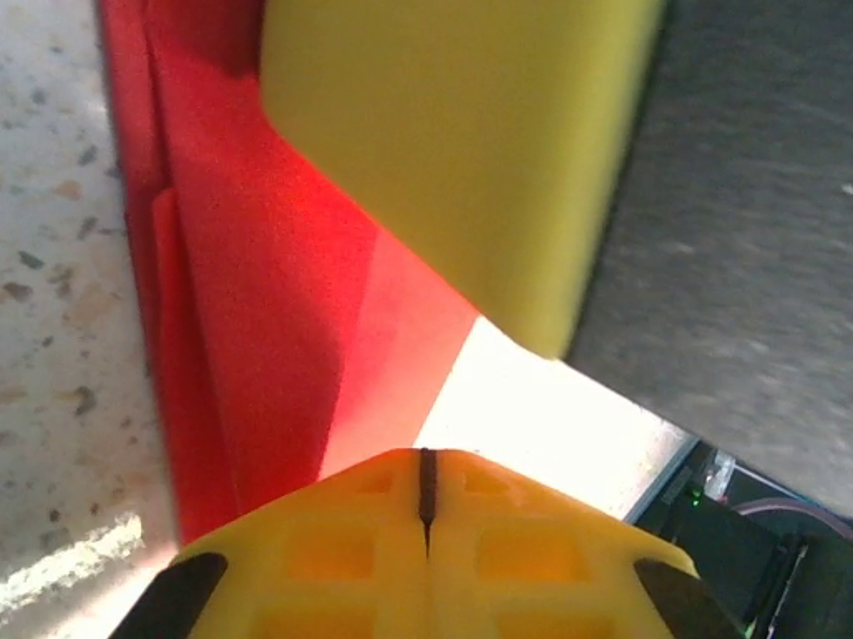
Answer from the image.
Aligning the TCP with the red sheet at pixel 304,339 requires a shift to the left.
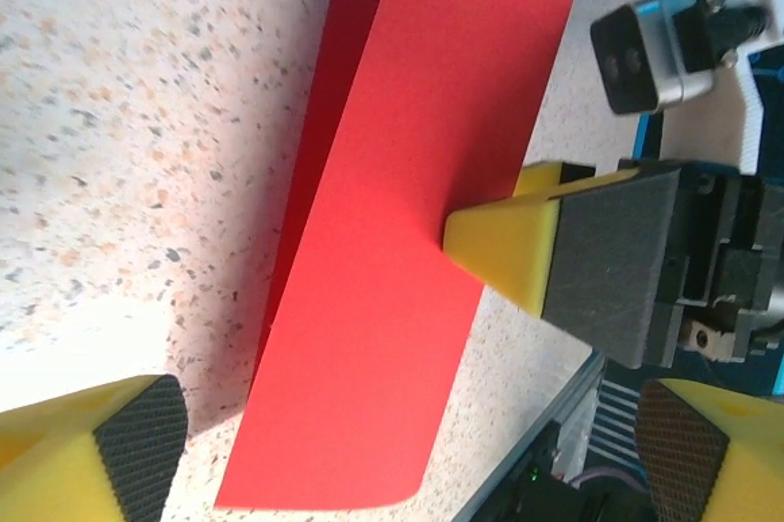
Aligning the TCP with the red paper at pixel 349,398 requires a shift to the left.
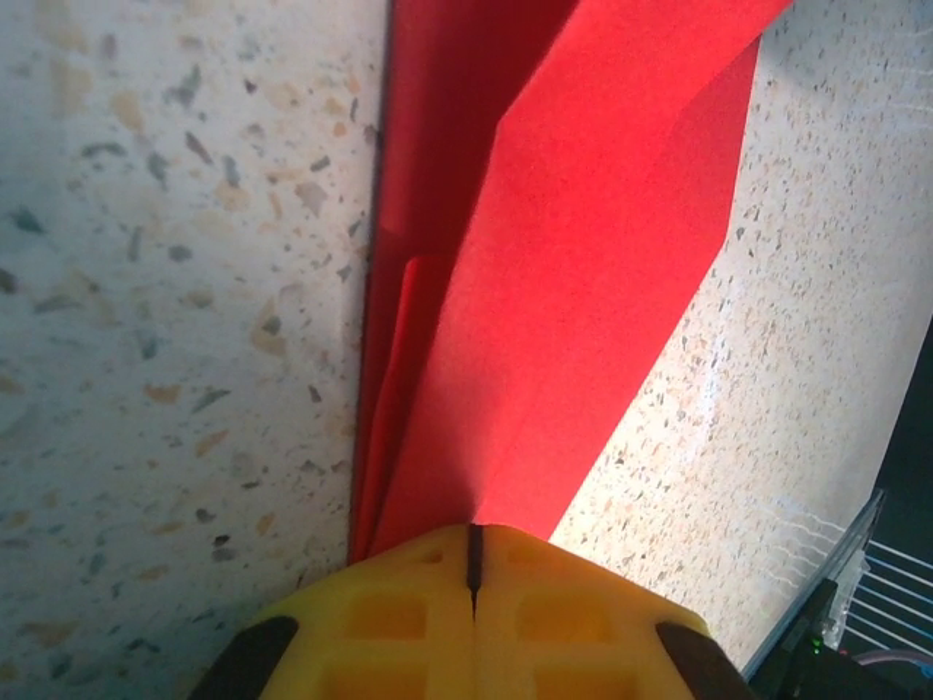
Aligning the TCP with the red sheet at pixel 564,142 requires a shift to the right.
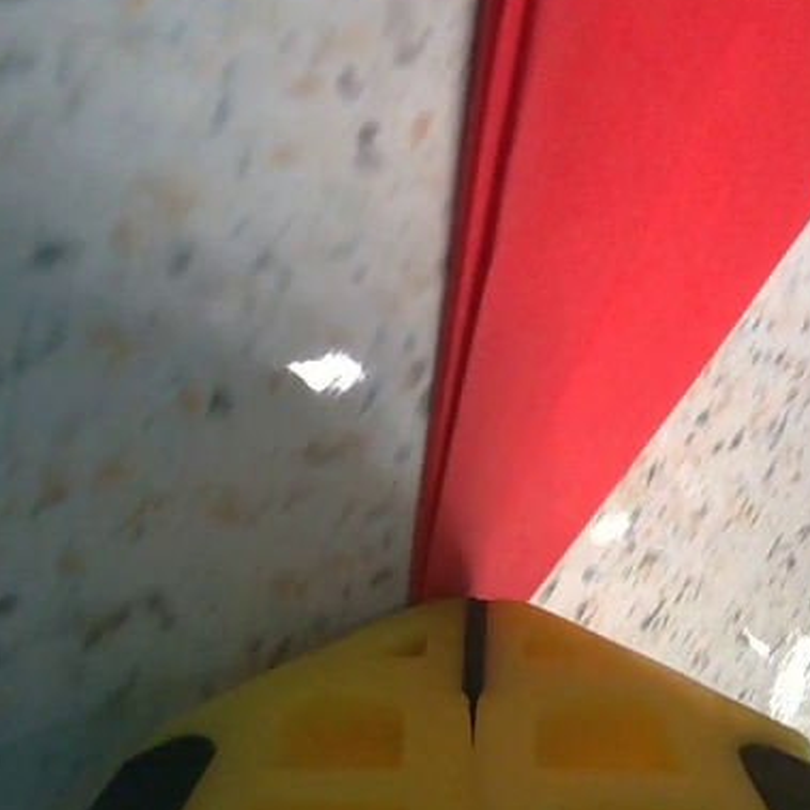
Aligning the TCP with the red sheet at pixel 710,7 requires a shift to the right.
